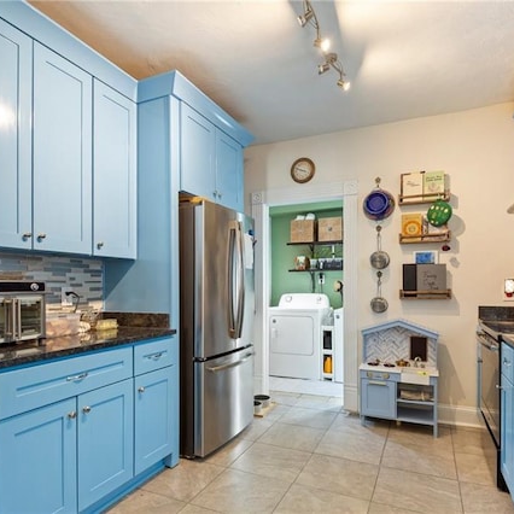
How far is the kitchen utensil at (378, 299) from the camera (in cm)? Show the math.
Edges: (376, 271), (383, 313)
Real span ≈ 36.8 cm
Span in the image = √((383 - 376)² + (313 - 271)²) = 43 px
Focal length ≈ 410 px
Distance from the camera = focal length × real span / span in the image = 410 × 36.8 / 43 = 350.9 cm
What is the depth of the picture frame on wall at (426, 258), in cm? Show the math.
Edges: (414, 257), (436, 256)
Real span ≈ 18.1 cm
Span in the image = √((436 - 414)² + (257 - 256)²) = 22 px
Distance from the camera = focal length × real span / span in the image = 410 × 18.1 / 22 = 337.3 cm
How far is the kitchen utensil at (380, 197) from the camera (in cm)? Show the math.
Edges: (377, 177), (378, 221)
Real span ≈ 38.8 cm
Span in the image = √((378 - 377)² + (221 - 177)²) = 44 px
Distance from the camera = focal length × real span / span in the image = 410 × 38.8 / 44 = 361.5 cm
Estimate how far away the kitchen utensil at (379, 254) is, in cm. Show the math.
Edges: (379, 224), (379, 271)
Real span ≈ 40.3 cm
Span in the image = 271 - 224 = 47 px
Distance from the camera = focal length × real span / span in the image = 410 × 40.3 / 47 = 351.6 cm
